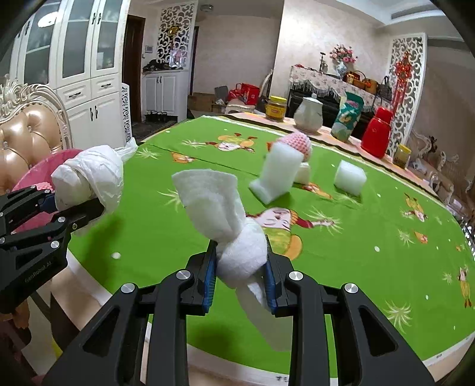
What gripper opening do I need for the white tissue located at (282, 161)?
About 0.058 m across.
Which has the larger distance to the camera, the white tissue located at (282, 161) or the white foam block located at (350, 177)?
The white foam block is further away.
Give an estimate of the overall length of the white tissue located at (282, 161).
Approximately 0.101 m.
Based on this photo, what's the distance between the white foam block located at (350, 177) and the white tissue located at (282, 161)?
Just about 0.184 m.
